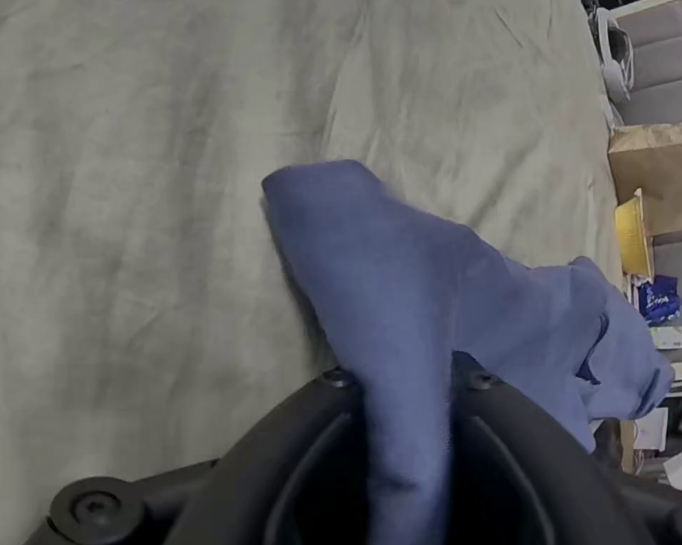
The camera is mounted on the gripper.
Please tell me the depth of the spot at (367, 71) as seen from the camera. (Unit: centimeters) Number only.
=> 14.5
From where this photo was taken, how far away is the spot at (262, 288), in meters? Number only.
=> 0.111
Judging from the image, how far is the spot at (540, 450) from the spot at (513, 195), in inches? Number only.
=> 8.4
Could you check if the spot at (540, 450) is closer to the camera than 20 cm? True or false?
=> True.
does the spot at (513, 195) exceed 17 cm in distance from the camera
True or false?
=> True.
